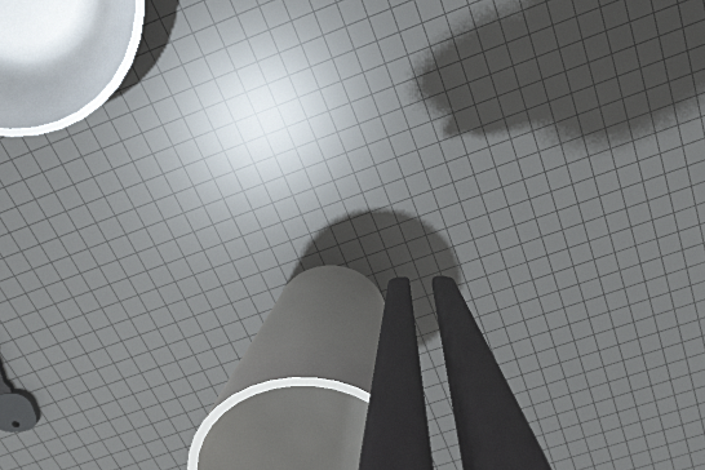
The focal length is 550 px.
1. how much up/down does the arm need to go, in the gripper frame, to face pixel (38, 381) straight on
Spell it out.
Down by one hundred ten millimetres.
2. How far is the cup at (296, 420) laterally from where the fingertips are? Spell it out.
Left by forty-five millimetres.
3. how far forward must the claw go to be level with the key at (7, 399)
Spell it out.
Ninety-two millimetres.
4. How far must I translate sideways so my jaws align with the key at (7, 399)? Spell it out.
Left by one hundred ninety-three millimetres.
